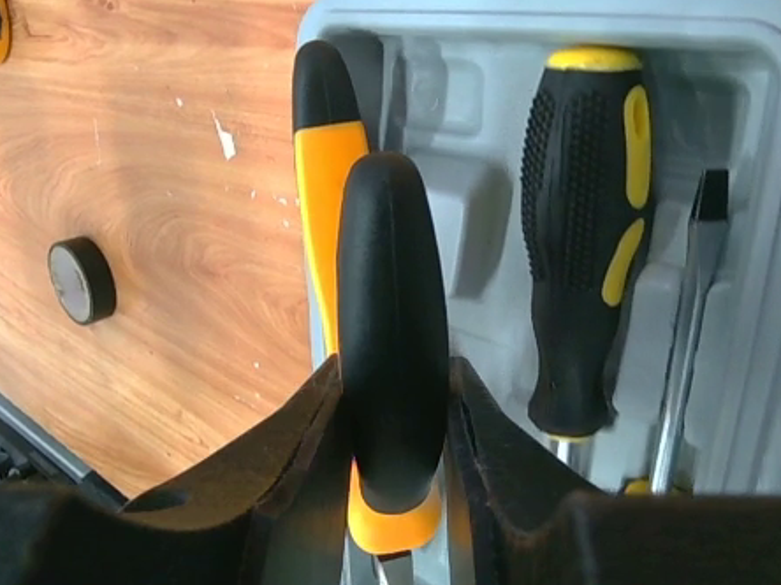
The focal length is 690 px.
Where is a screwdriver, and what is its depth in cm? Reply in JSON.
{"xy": [588, 157], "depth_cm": 12.6}
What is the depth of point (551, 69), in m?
0.13
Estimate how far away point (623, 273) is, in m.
0.14
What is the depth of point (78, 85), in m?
0.29
